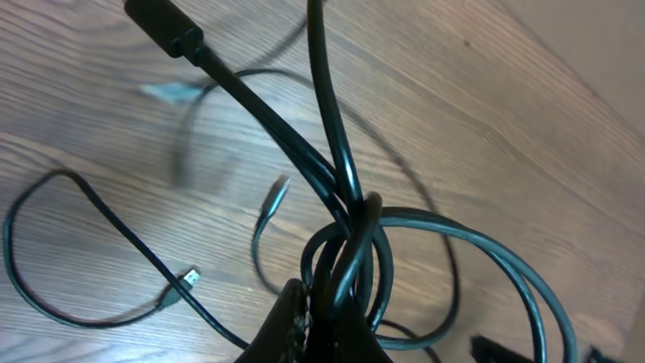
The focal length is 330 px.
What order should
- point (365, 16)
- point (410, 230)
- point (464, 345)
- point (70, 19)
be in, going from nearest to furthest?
point (70, 19)
point (365, 16)
point (410, 230)
point (464, 345)

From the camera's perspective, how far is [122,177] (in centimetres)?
29.4

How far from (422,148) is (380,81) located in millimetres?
106

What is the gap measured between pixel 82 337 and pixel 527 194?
613 millimetres

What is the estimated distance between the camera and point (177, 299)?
0.33m

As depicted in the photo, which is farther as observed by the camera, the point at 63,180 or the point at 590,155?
the point at 590,155

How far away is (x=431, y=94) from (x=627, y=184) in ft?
1.76

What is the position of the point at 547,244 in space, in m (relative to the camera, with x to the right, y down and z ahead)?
(0.395, 0.110, 0.571)

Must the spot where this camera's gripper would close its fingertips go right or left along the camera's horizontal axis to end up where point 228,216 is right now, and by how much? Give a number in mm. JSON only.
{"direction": "left", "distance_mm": 97}

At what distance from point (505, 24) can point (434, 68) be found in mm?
143

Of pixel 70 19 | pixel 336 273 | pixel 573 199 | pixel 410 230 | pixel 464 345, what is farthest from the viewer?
pixel 573 199

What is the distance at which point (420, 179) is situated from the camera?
43.5 cm

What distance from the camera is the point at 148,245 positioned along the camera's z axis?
12.23 inches

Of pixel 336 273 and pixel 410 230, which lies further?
pixel 410 230

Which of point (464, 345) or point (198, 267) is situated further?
point (464, 345)

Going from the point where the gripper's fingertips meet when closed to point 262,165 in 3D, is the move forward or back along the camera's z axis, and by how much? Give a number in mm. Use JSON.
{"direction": "forward", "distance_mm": 250}

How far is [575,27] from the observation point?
0.52 meters

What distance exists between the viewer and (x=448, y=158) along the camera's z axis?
449 mm

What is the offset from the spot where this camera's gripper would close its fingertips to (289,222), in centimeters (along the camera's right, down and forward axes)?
(-3.7, 1.1, 27.2)

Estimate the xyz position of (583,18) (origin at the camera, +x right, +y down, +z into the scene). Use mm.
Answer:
(418, -264, 522)

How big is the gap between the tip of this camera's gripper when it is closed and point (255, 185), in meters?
0.26

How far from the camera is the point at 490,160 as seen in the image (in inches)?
19.02

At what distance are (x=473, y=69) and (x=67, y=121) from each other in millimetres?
465

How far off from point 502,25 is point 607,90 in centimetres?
28.7

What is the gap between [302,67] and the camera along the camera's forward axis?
347mm

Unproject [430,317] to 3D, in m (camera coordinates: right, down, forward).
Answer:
(0.158, 0.198, 0.479)

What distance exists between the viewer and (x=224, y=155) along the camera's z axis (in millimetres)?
328
